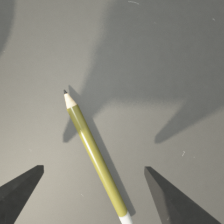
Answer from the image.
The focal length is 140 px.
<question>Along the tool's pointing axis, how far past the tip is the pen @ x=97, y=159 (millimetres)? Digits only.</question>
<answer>11</answer>
